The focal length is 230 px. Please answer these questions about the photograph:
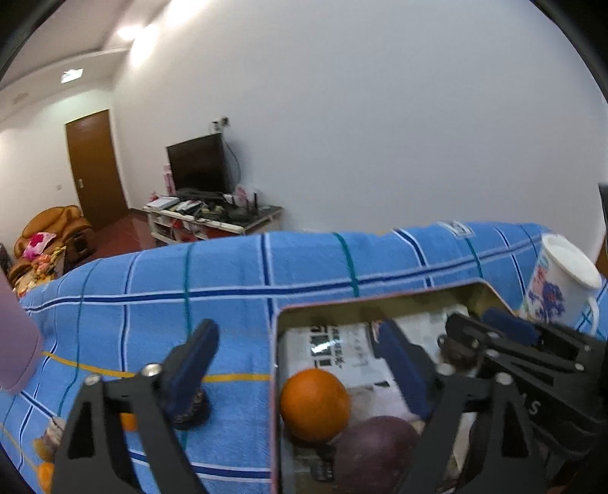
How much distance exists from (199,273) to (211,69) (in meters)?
1.848

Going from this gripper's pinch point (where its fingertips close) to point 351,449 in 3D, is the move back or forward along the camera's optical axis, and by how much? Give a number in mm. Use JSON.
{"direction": "back", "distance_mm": 47}

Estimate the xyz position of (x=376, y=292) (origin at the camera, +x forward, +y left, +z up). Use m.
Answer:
(0.202, -0.072, -0.029)

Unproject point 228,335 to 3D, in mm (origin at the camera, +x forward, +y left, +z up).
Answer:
(192, 61, -67)

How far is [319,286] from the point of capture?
0.206 m

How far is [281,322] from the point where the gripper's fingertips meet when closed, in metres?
0.045

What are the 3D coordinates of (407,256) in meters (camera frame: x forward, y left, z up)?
(0.213, -0.109, 0.004)

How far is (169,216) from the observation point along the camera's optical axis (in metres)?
1.784

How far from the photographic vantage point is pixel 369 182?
111.9cm

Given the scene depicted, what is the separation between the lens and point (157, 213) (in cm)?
192.6

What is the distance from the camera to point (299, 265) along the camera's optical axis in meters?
0.213

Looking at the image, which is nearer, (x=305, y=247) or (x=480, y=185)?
(x=305, y=247)

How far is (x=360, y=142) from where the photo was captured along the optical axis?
1.035 metres

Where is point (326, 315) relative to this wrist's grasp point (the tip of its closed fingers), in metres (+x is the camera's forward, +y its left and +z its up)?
(0.049, -0.023, -0.009)

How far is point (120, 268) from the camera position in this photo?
21.2 centimetres

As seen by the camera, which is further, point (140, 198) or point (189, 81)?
point (140, 198)

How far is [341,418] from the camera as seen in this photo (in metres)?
0.109

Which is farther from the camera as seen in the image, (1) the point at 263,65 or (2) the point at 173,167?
(2) the point at 173,167

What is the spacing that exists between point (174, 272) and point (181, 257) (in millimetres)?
17

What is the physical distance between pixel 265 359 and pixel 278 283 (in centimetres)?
6.8

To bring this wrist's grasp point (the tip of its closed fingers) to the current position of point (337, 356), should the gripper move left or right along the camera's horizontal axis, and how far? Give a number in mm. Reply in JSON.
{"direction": "right", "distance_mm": 32}

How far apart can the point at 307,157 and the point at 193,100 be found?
1200 millimetres

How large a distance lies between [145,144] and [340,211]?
2.578 metres

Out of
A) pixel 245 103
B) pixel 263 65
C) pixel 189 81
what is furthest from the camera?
pixel 189 81

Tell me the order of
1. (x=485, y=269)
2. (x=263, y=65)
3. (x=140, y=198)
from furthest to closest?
(x=140, y=198) → (x=263, y=65) → (x=485, y=269)

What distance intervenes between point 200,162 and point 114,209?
2963 millimetres

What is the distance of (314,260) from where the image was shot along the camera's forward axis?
21.5cm
